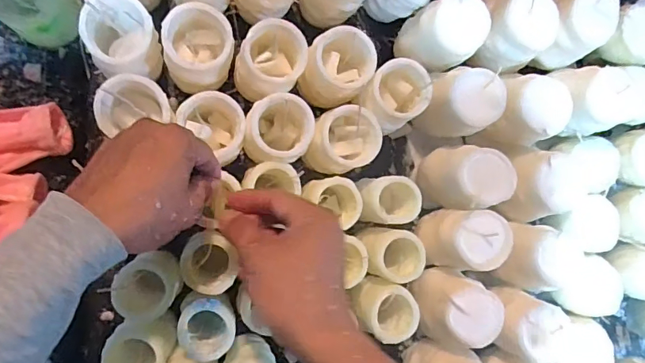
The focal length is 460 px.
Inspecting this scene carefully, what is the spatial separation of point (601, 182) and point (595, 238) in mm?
64

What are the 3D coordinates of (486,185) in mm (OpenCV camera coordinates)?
(166, 4, 463)

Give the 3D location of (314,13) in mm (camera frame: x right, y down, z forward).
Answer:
(-9, -185, 505)

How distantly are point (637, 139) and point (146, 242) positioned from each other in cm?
54.5

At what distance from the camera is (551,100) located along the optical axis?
0.475 metres

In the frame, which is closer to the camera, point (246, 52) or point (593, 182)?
point (246, 52)

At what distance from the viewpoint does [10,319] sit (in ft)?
0.826

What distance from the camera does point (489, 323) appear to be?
453mm

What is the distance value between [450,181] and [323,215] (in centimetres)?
20.0

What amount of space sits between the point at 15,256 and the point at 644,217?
614mm

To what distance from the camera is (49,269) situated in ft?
0.863

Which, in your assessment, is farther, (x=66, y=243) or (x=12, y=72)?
(x=12, y=72)

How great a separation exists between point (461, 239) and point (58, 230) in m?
0.346

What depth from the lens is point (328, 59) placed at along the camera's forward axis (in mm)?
449

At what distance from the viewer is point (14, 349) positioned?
25.7 centimetres

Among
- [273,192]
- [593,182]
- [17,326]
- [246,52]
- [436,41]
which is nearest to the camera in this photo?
[17,326]

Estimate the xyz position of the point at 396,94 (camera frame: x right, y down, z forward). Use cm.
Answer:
(7.6, -8.9, 47.1)

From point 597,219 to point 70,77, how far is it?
2.011 feet

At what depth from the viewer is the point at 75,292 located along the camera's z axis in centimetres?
27.4

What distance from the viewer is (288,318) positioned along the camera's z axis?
0.300m

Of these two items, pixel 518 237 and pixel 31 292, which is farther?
pixel 518 237

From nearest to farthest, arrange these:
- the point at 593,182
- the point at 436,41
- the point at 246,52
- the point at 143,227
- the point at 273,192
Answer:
the point at 143,227
the point at 273,192
the point at 246,52
the point at 436,41
the point at 593,182

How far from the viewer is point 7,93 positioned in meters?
0.476
